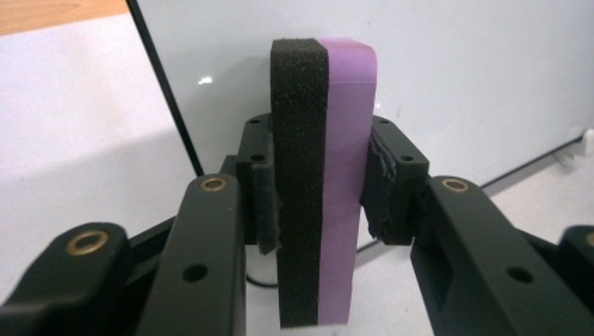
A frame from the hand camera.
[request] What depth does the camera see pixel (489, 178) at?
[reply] 21.2 cm.
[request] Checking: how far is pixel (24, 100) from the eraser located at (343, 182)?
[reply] 28.2 cm.
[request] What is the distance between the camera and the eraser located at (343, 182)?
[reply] 10.1 cm.
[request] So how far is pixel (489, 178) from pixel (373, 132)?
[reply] 15.7 cm.
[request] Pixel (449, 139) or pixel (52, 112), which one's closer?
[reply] Pixel (449, 139).
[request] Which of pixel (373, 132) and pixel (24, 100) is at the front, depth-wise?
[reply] Pixel (373, 132).
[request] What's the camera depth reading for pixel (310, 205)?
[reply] 10.2 cm.
